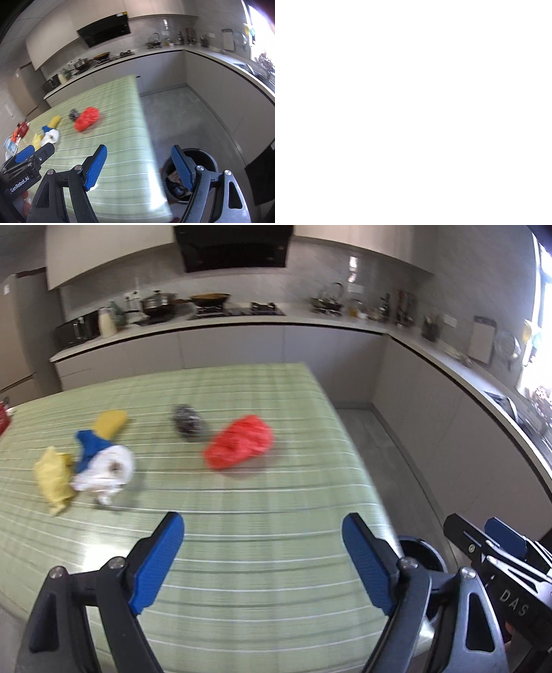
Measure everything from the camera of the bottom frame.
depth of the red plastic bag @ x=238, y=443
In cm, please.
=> About 31.6 cm from the camera.
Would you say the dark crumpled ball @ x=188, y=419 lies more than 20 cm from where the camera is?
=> yep
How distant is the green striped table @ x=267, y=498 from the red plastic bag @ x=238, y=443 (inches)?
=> About 3.3 in.
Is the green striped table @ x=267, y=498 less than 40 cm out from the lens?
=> yep
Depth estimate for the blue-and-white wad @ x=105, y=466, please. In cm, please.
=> I'd say 26.1 cm.
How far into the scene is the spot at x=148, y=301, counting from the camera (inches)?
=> The depth is 54.7 in.
